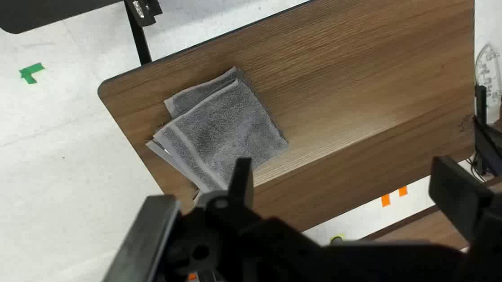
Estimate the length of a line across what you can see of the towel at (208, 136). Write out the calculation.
Physical span ≈ 18.5 cm
Edges: (168, 162), (260, 103)
Apparent span = sqrt((260 - 168)^2 + (162 - 103)^2) = 109 px
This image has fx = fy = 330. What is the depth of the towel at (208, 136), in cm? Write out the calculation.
Depth = focal length * physical span / apparent span = 330 * 18.5 / 109 = 56.0 cm
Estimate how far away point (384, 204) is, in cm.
162.7
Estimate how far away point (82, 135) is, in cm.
115.4
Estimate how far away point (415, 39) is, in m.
0.57
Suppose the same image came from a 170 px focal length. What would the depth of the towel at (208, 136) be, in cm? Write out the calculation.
Depth = focal length * physical span / apparent span = 170 * 18.5 / 109 = 28.9 cm
